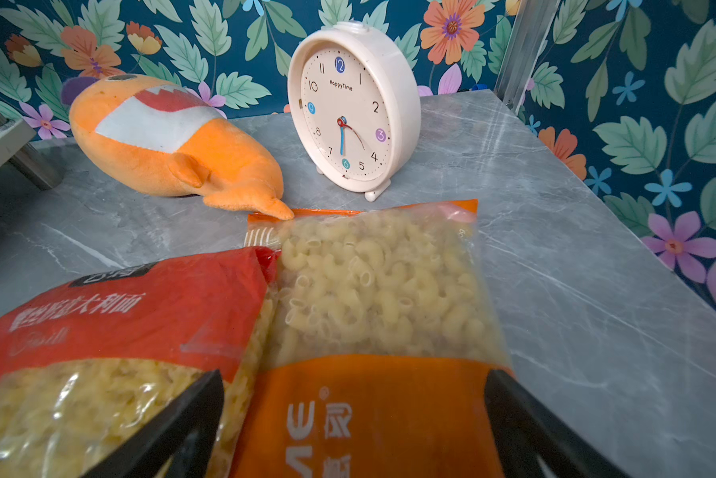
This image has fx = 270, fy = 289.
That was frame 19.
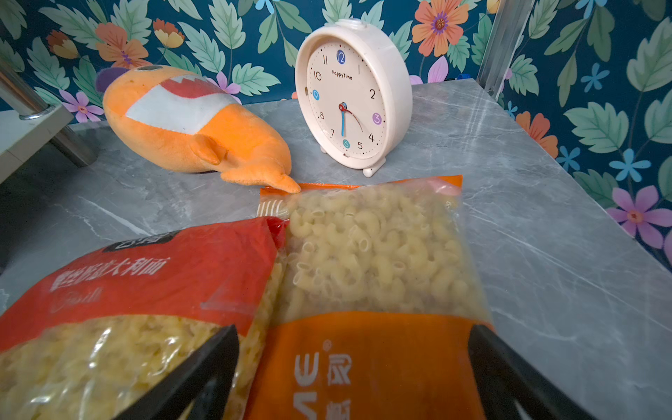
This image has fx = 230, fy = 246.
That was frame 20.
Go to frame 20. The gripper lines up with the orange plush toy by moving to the left.
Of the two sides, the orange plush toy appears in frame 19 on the left.
